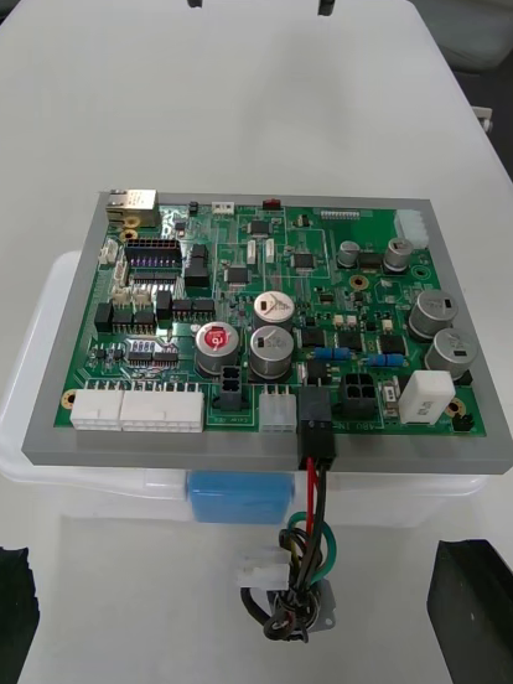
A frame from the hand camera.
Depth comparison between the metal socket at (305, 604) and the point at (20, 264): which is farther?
point at (20, 264)
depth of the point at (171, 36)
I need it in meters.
0.790
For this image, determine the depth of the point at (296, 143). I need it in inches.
23.7
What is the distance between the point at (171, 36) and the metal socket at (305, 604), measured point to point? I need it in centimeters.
86.6
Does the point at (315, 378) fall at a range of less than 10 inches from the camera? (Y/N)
Y.
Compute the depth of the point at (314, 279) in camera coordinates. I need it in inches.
9.6
